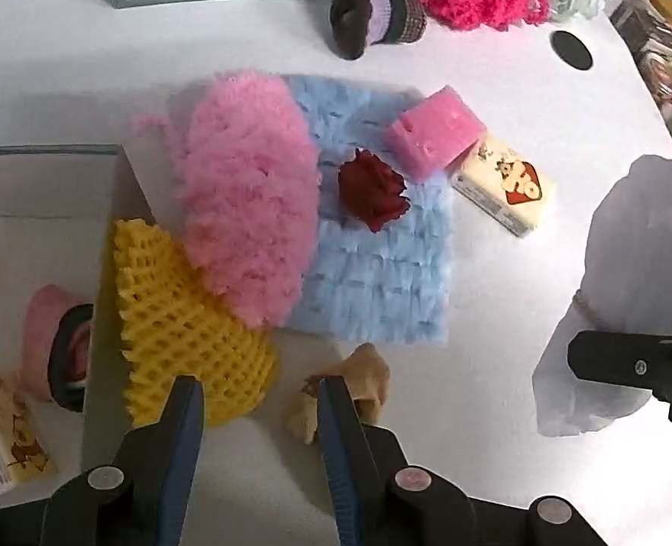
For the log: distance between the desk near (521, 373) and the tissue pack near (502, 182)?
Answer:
~138 mm
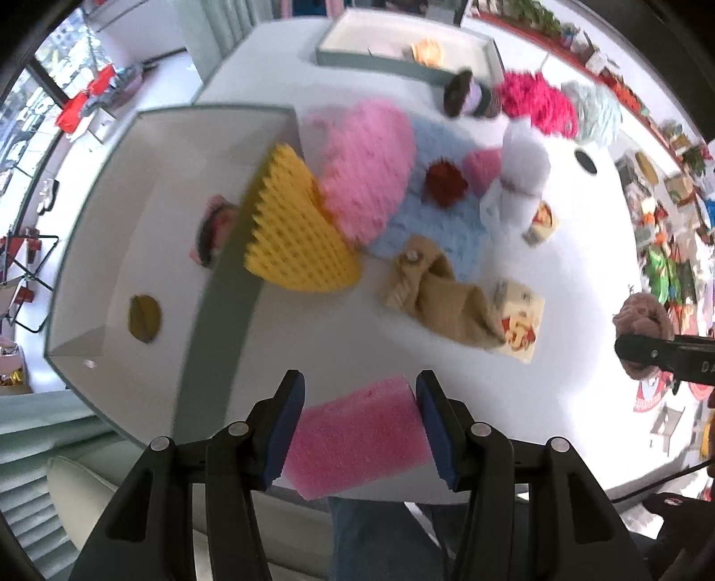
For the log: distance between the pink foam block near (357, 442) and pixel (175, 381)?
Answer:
~226 mm
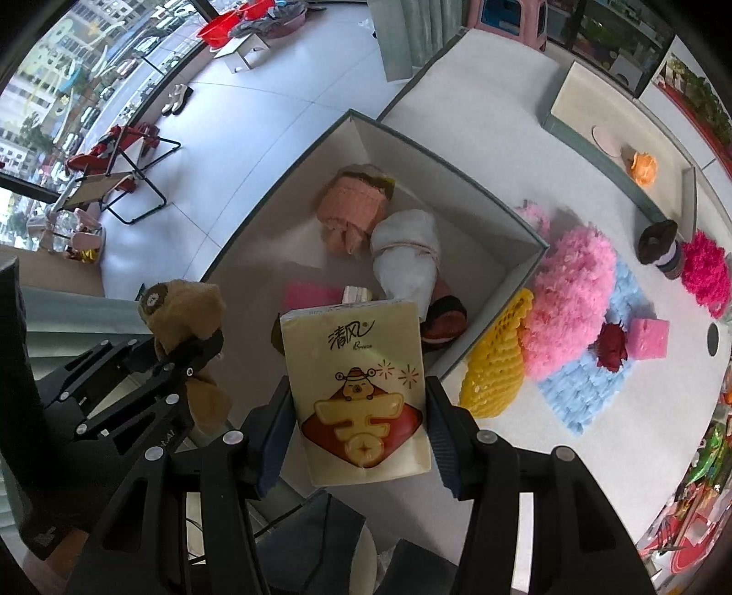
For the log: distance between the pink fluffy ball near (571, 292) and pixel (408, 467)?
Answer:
~192 mm
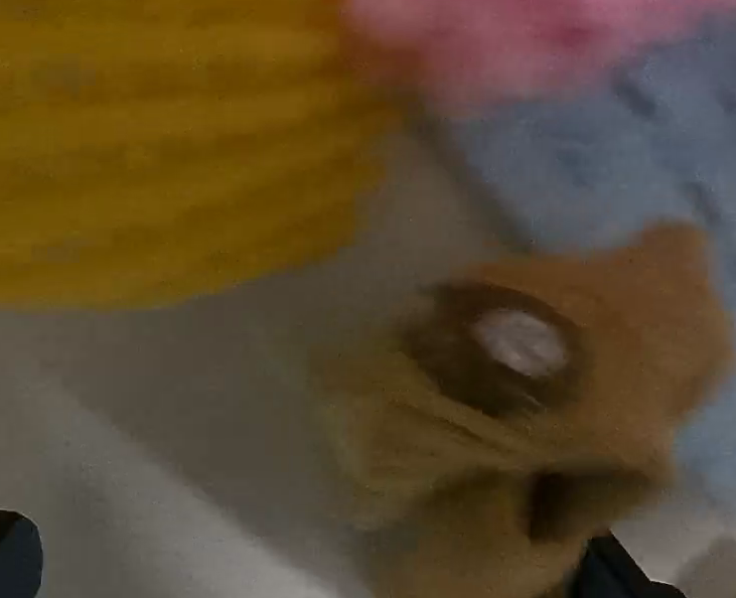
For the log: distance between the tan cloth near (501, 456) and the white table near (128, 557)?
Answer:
~79 mm
